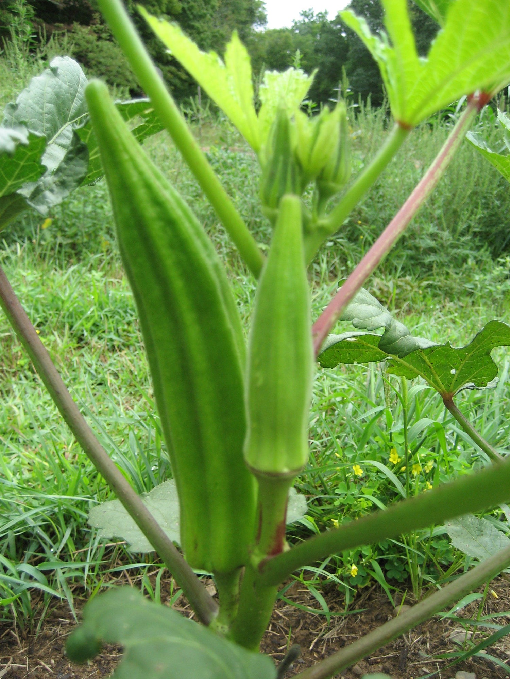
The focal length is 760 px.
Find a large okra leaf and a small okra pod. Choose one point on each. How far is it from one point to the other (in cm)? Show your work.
Large okra leaf: at (162, 513), depth ~ 38.4 cm
Small okra pod: at (281, 355), depth ~ 21.9 cm
Difference in the image plane ~ 9.9 cm
Depth difference = 38.4 - 21.9 = 16.5 cm
Straight-line distance = sqrt(difference in the image plane**2 + depth difference**2) = sqrt(9.9**2 + 16.5**2) = 19.2 cm
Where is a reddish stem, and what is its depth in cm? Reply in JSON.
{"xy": [395, 225], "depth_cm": 25.2}
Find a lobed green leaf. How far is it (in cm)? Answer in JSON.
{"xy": [216, 74], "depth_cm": 22.8}
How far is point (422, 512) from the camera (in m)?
0.196
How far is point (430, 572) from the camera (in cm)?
46.1
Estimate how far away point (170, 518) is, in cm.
38.0
